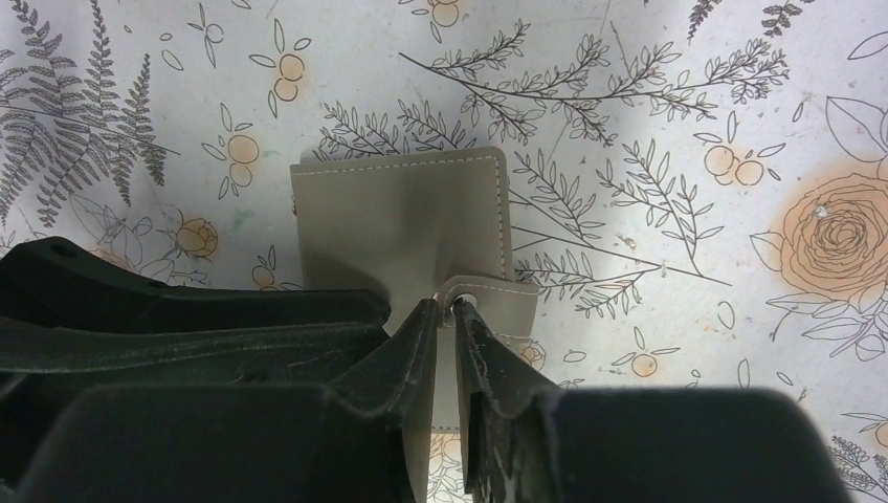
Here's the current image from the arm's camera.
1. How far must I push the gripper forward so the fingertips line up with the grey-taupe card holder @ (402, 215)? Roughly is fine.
3 centimetres
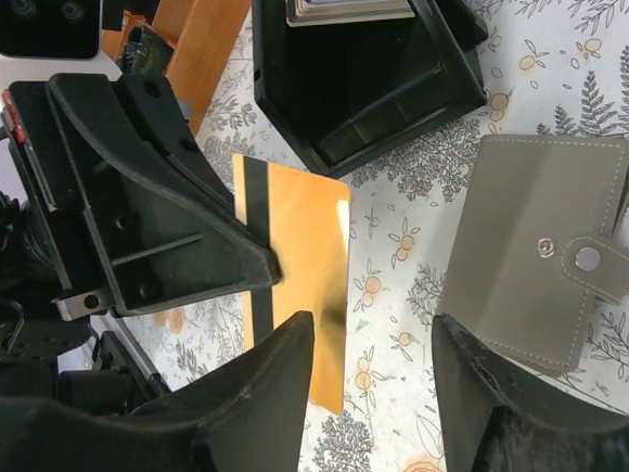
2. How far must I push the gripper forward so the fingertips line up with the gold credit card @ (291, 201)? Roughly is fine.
3 centimetres
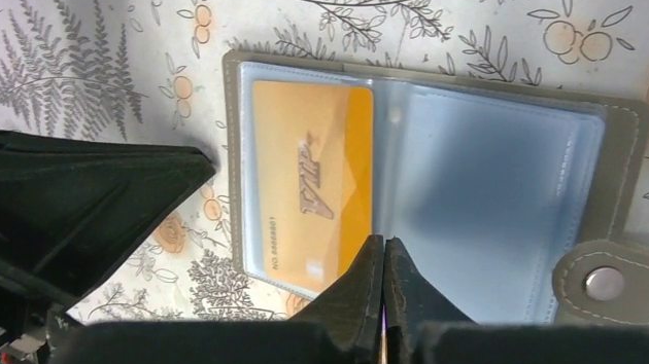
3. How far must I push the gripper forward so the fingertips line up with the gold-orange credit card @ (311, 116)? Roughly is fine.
5 centimetres
